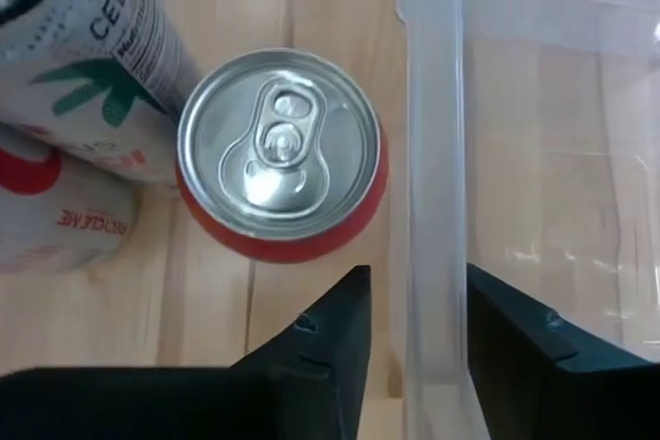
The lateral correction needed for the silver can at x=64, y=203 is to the left.
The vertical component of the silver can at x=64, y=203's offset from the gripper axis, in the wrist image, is 1.0 centimeters up.
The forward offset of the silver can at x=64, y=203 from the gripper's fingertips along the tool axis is 4.3 centimeters.
